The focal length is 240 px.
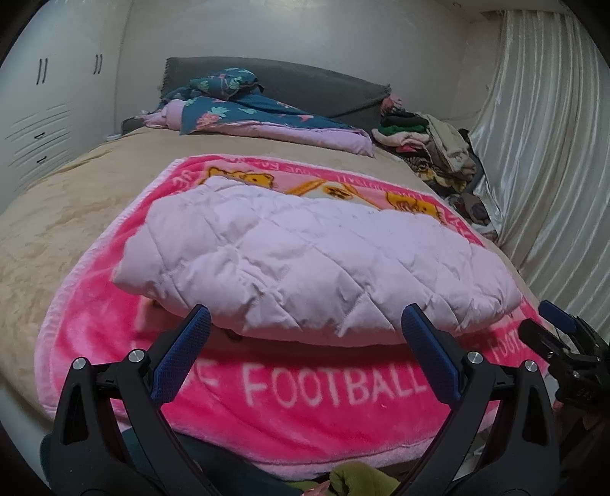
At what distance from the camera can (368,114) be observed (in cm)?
195.7

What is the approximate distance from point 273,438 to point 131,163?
970 millimetres

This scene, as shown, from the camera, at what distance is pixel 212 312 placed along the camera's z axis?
194 mm

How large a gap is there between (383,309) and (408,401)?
13.6 centimetres

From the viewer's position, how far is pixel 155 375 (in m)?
0.058

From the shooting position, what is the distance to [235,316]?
0.203m

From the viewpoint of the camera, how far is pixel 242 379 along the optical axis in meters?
0.215

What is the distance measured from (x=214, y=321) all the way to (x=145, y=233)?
0.112 metres

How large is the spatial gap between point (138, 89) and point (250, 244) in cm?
279.0

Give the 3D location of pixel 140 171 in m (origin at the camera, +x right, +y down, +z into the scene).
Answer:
(-0.567, -0.246, 0.638)

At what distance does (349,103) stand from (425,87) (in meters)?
1.036

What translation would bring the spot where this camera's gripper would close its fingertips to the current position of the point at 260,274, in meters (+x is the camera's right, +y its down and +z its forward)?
(-0.044, -0.004, 0.096)

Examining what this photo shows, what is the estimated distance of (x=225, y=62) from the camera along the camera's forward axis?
5.248ft

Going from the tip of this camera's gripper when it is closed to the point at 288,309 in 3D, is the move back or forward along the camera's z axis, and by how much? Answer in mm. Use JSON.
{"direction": "forward", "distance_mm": 82}

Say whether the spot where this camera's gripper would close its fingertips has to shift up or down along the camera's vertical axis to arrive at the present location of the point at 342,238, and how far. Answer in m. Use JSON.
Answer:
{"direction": "up", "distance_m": 0.039}

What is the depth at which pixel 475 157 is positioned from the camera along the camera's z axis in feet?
5.386

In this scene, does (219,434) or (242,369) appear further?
(242,369)

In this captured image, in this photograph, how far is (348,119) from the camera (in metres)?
1.967

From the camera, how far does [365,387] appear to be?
0.233 m

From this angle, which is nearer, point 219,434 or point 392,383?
point 219,434

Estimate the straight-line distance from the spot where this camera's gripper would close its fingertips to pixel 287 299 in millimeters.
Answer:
87

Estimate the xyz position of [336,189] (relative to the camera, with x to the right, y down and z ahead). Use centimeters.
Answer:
(9.9, -16.8, 72.8)

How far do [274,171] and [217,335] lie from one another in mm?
597

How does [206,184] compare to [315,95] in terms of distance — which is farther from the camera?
[315,95]

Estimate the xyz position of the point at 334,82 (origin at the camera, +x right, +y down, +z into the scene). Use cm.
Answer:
(28.2, -150.3, 182.0)

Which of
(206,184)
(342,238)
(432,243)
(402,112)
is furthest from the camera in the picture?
(402,112)

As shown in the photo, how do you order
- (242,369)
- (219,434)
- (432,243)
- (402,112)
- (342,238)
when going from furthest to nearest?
(402,112)
(432,243)
(342,238)
(242,369)
(219,434)
